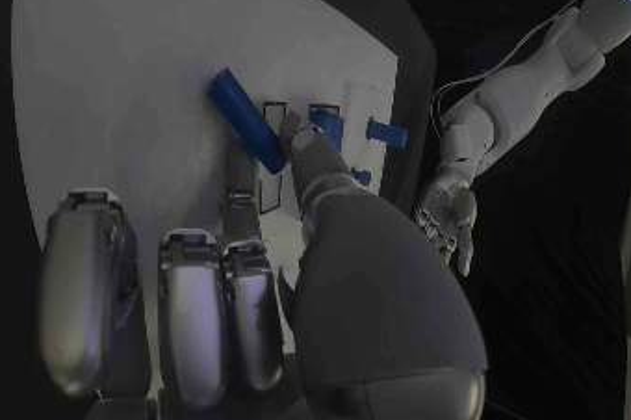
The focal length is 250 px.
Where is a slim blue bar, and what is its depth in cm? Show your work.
Pixel: (227, 95)
Opposite edges: (215, 77), (281, 169)
Apparent size = sqrt((281 - 215)^2 + (169 - 77)^2) = 113 px
True size ≈ 5.6 cm
Depth = focal length * true size / apparent size = 250 * 5.6 / 113 = 12.4 cm
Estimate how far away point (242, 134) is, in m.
0.130
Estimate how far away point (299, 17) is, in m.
0.161
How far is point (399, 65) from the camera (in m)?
0.343
